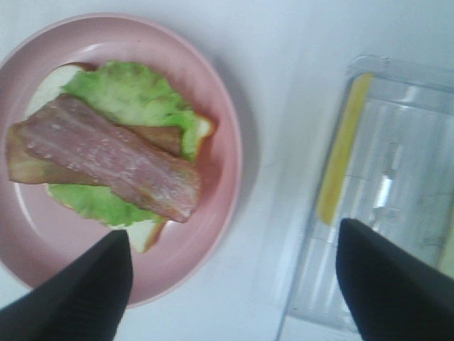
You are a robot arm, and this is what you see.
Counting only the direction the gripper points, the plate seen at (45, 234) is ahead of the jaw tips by 15 centimeters.
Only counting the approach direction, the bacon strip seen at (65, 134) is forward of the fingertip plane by 14 centimeters.
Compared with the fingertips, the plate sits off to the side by 14 centimeters left.
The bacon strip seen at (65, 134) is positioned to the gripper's left.
